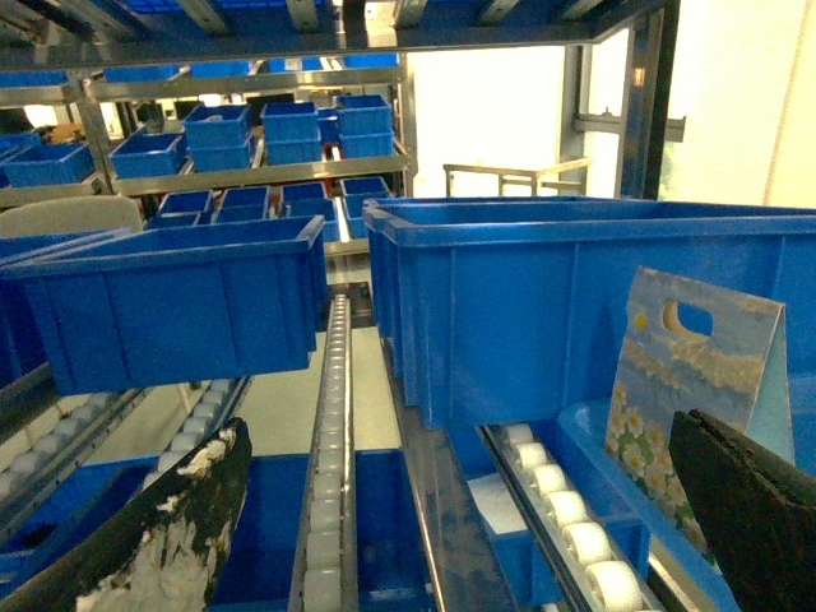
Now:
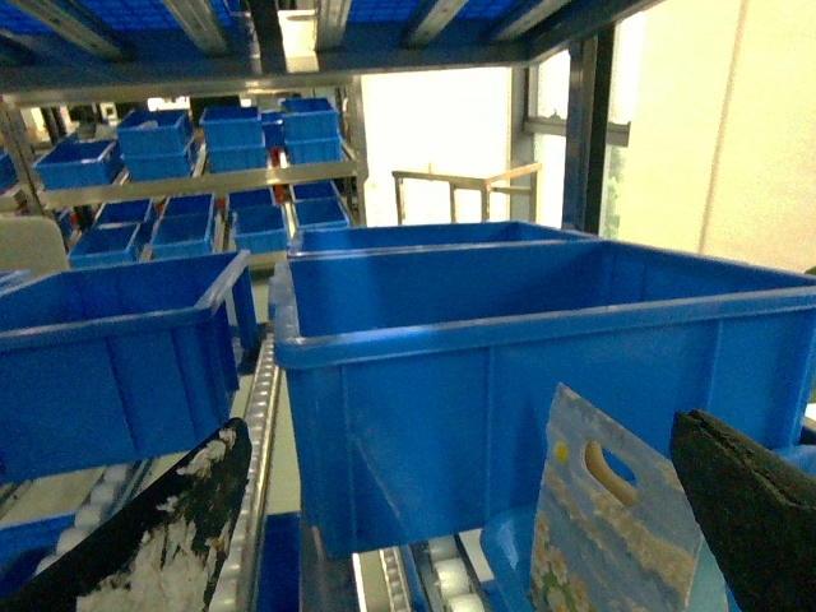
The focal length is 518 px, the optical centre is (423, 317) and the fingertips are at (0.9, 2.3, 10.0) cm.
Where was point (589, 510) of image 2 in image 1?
[667, 358]
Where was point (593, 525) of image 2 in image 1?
[670, 371]
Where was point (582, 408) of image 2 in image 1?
[661, 279]
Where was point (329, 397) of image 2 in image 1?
[439, 277]
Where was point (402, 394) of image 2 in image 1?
[499, 280]
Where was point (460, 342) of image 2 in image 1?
[551, 236]
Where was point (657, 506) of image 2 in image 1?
[731, 331]
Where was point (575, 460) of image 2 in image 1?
[654, 323]
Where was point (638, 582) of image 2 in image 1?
[711, 400]
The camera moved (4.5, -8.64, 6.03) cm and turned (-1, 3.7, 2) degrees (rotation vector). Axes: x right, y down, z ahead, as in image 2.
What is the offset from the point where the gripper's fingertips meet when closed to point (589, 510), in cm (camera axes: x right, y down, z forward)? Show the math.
Match in image 1: (667, 358)
Lens distortion: small
With the camera's turn undone = (667, 358) rotated by (1, -3.7, -2) degrees = (628, 340)
Parallax in y = 340 - 510 = -170 px
Pixels from centre = 340 - 317 = 23 px
Depth = (focal length · move down - pixels from centre · move ahead) / parallax = (518 · (-8.64) - 23 · 6.03) / (-170) = (-4475.52 - 138.69) / (-170) = -4614.21 / (-170) = 27.1 cm
Right of the camera ≈ 8.8 cm
Down from the camera ≈ 10.3 cm
Offset = (right, down, depth) - fingertips = (8.8, 10.3, 27.1) - (0.9, 2.3, 10.0) = (7.9, 8.0, 17.1) cm
Would closing now pinch that exact spot? no
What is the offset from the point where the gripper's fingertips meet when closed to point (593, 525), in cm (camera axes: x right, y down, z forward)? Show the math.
Match in image 1: (670, 371)
Lens distortion: small
With the camera's turn undone = (670, 371) rotated by (1, -3.7, -2) degrees = (631, 353)
Parallax in y = 353 - 525 = -172 px
Pixels from centre = 353 - 317 = 36 px
Depth = (focal length · move down - pixels from centre · move ahead) / parallax = (518 · (-8.64) - 36 · 6.03) / (-172) = (-4475.52 - 217.08) / (-172) = -4692.6 / (-172) = 27.3 cm
Right of the camera = (x - centre x) · depth / focal length = (593 - 423) · 27.3 / 518 = 9.0 cm
Down from the camera = (y - centre y) · depth / focal length = (525 - 317) · 27.3 / 518 = 11.0 cm
Offset = (right, down, depth) - fingertips = (9.0, 11.0, 27.3) - (0.9, 2.3, 10.0) = (8.1, 8.7, 17.3) cm
Would closing now pinch that exact spot? no
